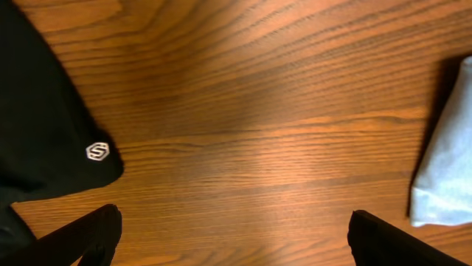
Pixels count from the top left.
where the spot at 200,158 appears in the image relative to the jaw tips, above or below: above
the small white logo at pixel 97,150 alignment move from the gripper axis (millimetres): left: 129; down: 40
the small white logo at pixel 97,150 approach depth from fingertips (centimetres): 12
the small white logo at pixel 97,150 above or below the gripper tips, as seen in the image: above
